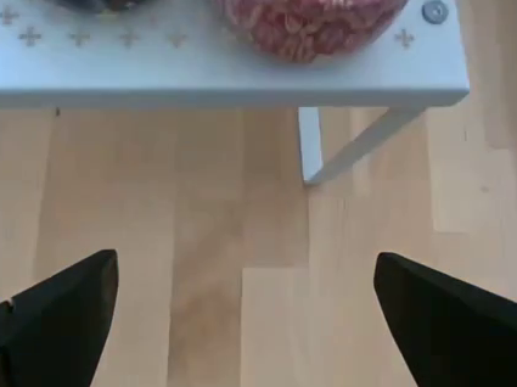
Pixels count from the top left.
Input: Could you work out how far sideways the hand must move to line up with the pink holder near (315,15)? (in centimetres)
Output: 1.8 centimeters to the right
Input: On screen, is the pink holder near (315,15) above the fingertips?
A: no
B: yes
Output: B
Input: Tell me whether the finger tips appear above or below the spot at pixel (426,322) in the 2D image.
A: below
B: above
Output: B
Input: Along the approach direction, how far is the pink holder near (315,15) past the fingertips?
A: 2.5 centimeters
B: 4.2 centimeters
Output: A
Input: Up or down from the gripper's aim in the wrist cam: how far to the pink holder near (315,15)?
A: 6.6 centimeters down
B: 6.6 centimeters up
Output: B
